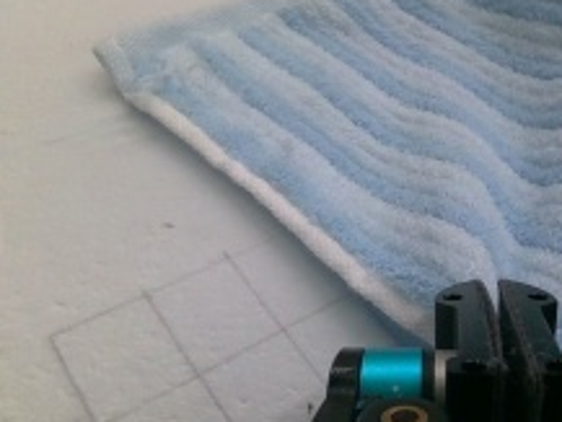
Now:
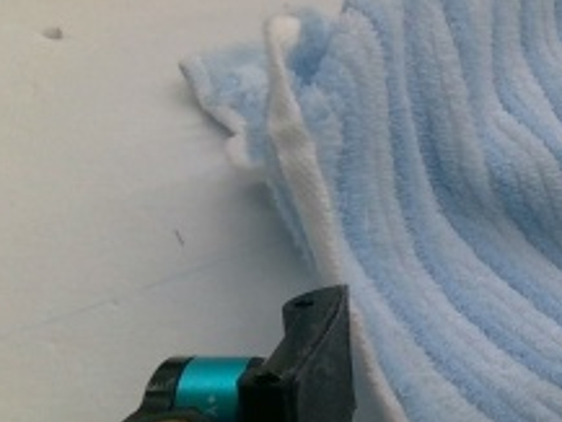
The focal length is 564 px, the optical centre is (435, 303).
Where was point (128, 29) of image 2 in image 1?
out of view
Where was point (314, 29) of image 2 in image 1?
out of view
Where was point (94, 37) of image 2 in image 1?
out of view
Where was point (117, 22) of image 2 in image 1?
out of view
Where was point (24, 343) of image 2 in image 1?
[102, 136]
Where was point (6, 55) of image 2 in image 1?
out of view
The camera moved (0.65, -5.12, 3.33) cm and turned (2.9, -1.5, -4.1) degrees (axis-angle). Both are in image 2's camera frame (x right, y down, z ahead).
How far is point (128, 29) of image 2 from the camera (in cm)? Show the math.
In image 1: out of view, so can't triangulate
Depth ≈ 19.7 cm
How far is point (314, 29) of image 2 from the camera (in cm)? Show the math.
In image 1: out of view, so can't triangulate
Depth ≈ 14.1 cm
